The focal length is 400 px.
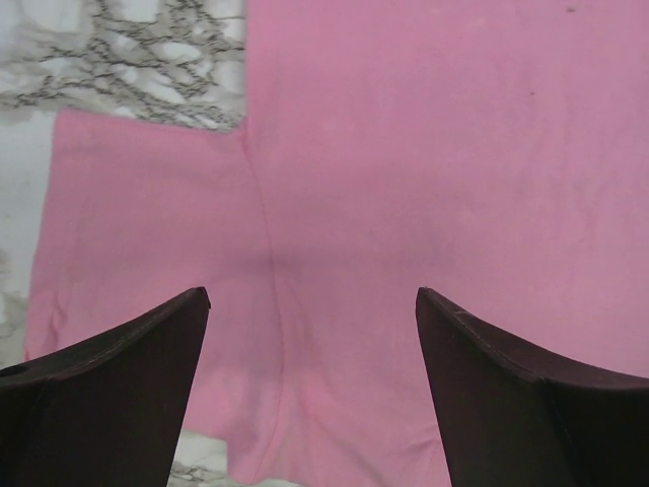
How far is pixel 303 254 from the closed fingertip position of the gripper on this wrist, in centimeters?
8.9

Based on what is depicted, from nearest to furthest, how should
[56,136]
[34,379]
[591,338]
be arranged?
[34,379] < [56,136] < [591,338]

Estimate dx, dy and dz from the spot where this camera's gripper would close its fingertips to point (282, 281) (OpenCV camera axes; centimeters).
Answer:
(-2.1, 0.1, 9.0)

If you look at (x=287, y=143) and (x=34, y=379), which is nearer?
(x=34, y=379)

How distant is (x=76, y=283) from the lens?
0.23 metres

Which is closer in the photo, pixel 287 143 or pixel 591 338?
pixel 287 143

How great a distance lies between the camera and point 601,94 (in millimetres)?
229

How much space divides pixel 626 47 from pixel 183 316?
27.4 cm

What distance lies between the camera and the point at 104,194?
0.737 ft

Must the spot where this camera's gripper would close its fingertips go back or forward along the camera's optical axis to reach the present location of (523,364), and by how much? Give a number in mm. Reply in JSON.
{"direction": "back", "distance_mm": 71}

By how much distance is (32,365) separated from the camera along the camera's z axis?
79 millimetres

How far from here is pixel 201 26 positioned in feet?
0.69

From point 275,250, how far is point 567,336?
19.6 cm

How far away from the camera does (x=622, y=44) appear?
0.736ft

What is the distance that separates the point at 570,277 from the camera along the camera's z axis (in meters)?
0.25

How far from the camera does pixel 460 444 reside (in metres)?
0.10

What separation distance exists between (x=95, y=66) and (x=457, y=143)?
205 millimetres

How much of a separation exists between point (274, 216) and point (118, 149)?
9.5cm

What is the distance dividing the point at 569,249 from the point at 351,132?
153 mm

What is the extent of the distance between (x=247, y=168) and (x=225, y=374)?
12.8 cm

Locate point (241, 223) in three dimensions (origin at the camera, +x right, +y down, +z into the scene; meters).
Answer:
(-0.050, -0.014, 0.232)

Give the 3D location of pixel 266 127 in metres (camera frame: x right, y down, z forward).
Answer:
(-0.034, -0.068, 0.223)

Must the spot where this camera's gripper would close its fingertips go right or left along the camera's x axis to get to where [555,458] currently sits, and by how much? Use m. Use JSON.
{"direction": "right", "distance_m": 0.042}

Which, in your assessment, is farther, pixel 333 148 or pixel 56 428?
pixel 333 148

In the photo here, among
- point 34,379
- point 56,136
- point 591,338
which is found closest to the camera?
point 34,379

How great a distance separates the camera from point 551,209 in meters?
0.24

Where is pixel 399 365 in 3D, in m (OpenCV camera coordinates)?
(0.045, 0.074, 0.251)
